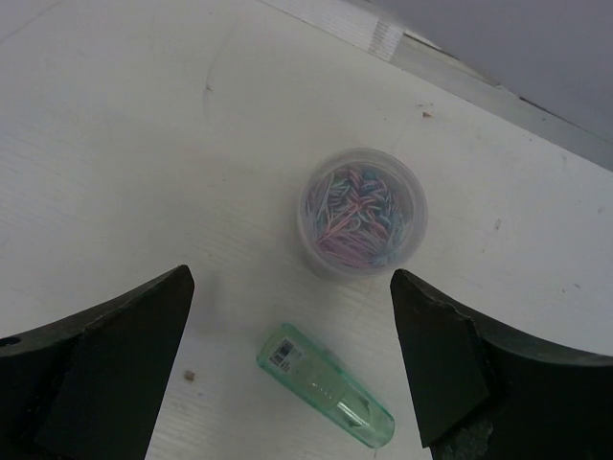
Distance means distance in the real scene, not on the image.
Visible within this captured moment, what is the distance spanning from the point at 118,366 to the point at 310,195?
111 mm

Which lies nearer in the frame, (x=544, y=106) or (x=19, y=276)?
(x=19, y=276)

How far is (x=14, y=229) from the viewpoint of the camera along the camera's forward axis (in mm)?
195

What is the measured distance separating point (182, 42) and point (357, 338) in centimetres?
19.9

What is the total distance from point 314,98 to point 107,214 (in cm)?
13.5

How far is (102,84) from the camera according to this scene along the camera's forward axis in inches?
8.25

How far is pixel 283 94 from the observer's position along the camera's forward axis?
22.2cm

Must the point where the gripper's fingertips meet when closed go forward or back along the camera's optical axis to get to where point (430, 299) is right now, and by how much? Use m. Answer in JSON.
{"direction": "back", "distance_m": 0.040}

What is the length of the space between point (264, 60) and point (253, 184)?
76 mm

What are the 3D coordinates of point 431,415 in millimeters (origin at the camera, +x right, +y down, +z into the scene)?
(35, 50, 105)

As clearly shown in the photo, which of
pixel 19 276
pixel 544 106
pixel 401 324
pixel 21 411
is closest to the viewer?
pixel 21 411

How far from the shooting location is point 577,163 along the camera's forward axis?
24.1 centimetres

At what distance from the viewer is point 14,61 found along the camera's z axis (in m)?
0.205

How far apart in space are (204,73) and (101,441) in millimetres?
194

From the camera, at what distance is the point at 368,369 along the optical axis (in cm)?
20.9

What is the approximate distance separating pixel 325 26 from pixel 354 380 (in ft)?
0.699

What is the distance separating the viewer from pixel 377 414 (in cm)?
19.6

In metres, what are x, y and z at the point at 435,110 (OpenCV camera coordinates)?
(0.080, -0.078, 0.233)

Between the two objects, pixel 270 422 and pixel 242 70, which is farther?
pixel 242 70

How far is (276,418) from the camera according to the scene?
0.200 m

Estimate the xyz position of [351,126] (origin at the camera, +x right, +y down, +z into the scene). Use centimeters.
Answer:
(2.7, -6.6, 22.5)

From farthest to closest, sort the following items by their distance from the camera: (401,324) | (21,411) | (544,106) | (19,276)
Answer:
(544,106) > (19,276) > (401,324) > (21,411)

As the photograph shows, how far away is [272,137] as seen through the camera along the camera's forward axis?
218mm

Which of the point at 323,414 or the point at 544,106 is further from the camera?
the point at 544,106

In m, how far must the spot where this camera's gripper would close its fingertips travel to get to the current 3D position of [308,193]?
0.047

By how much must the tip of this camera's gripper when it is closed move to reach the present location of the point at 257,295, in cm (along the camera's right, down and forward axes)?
(-2.1, 1.6, 5.7)

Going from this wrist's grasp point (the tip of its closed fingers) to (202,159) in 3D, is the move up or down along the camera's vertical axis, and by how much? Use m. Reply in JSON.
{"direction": "up", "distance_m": 0.060}
